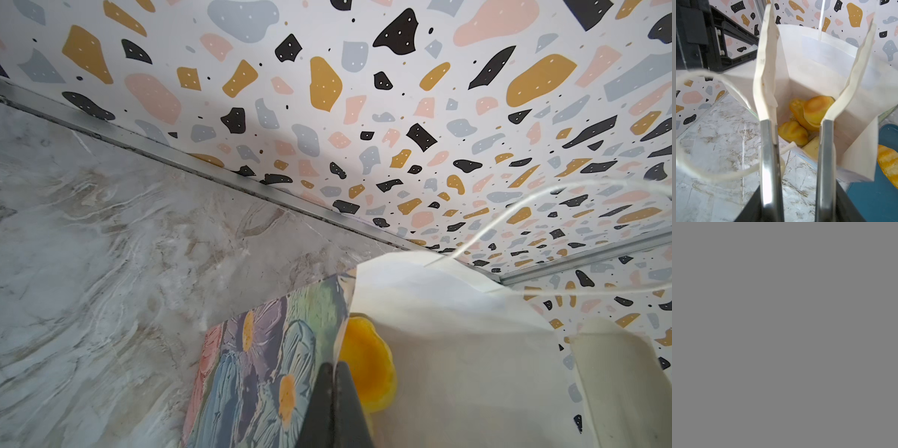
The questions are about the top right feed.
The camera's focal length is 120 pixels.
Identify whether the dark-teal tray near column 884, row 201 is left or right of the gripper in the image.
right
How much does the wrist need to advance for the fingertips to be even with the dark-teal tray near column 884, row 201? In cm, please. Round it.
11cm
